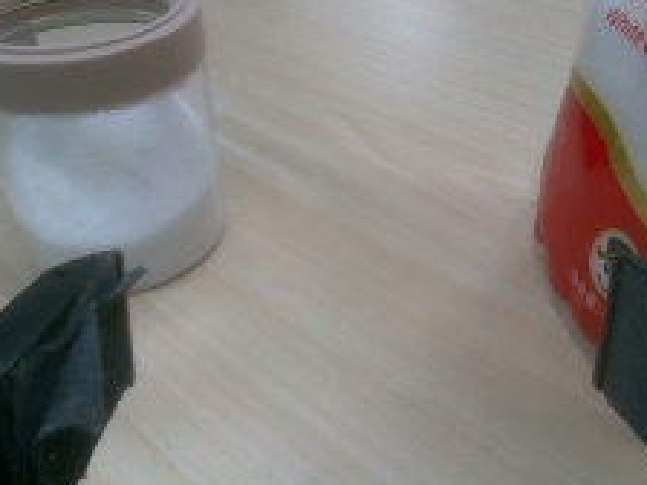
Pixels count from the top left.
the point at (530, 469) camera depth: 18.0 cm
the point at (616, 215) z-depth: 18.5 cm
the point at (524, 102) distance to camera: 34.1 cm
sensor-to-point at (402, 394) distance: 19.8 cm
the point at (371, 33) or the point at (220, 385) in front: The point at (220, 385)
